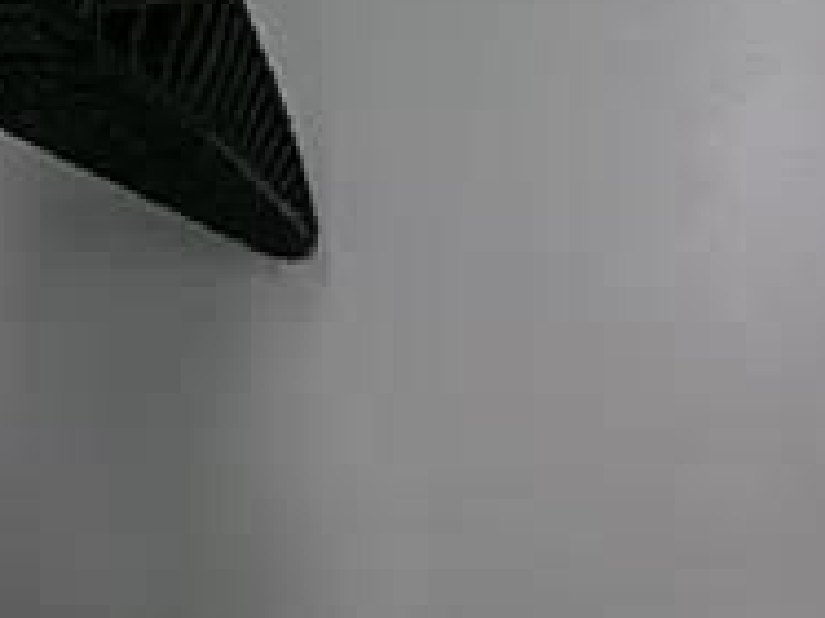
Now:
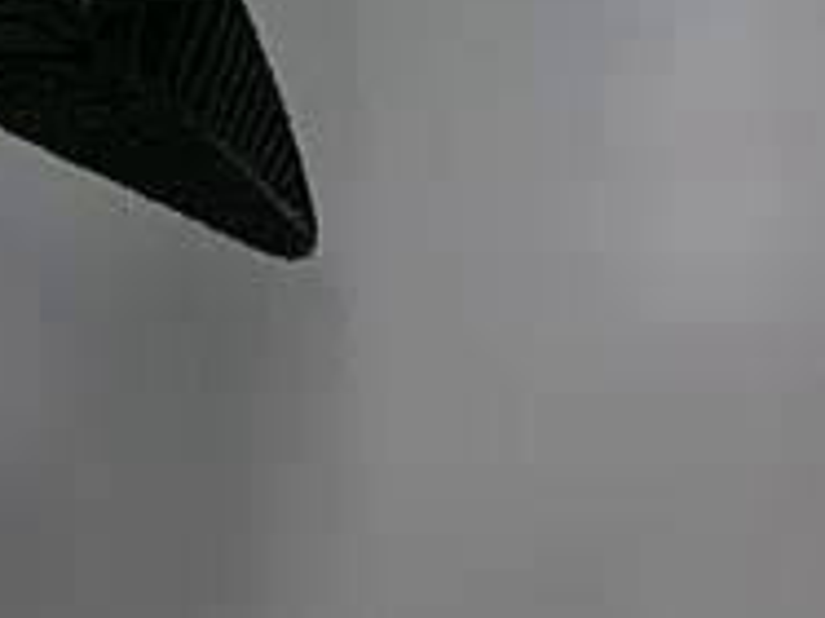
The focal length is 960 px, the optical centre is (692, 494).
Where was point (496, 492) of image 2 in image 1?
[569, 421]
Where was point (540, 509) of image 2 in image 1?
[619, 444]
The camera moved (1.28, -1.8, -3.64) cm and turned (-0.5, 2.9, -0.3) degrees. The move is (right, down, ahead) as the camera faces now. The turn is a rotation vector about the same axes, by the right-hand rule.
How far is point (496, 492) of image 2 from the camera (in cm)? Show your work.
Same point in image 1: (569, 421)
Lens distortion: small
With the camera's turn undone = (569, 421) rotated by (0.5, -2.9, 0.3) degrees = (520, 411)
Parallax in y = 411 − 492 = -81 px
Pixels from centre = 411 − 494 = -83 px
Depth = (focal length × move down − pixels from centre × move ahead) / parallax = (960 × (-1.8) − (-83) × (-3.64)) / (-81) = (-1728 − 302.12) / (-81) = -2030.12 / (-81) = 25.1 cm
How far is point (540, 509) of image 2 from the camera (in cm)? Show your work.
Same point in image 1: (619, 444)
Lens distortion: small
With the camera's turn undone = (619, 444) rotated by (0.5, -2.9, 0.3) degrees = (570, 435)
Parallax in y = 435 − 509 = -74 px
Pixels from centre = 435 − 494 = -59 px
Depth = (focal length × move down − pixels from centre × move ahead) / parallax = (960 × (-1.8) − (-59) × (-3.64)) / (-74) = (-1728 − 214.76) / (-74) = -1942.76 / (-74) = 26.3 cm
